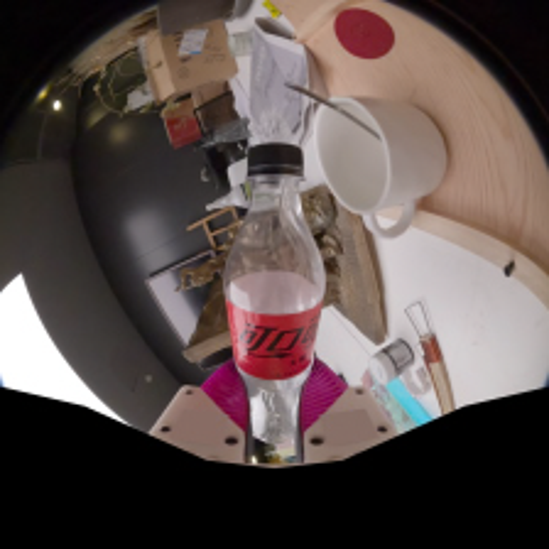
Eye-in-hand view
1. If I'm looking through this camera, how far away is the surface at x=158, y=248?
6.9 ft
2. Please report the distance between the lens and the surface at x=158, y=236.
6.8 ft
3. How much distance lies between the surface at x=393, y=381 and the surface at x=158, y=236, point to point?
7.9 ft
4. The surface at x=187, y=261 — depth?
7.2 ft
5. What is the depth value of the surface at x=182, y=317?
7.8 ft
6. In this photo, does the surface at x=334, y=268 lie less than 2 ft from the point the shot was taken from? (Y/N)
Y
